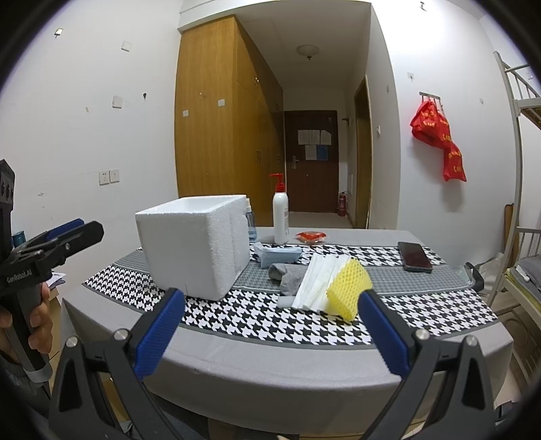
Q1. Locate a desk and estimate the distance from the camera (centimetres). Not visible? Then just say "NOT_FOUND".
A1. <270, 358>, 22.7 cm

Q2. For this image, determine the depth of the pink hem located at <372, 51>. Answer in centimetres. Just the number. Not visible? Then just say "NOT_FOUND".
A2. NOT_FOUND

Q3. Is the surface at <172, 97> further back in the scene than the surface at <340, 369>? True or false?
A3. True.

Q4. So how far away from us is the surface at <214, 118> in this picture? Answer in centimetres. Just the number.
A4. 150.3

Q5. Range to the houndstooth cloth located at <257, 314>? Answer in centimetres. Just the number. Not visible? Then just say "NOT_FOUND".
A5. 31.5

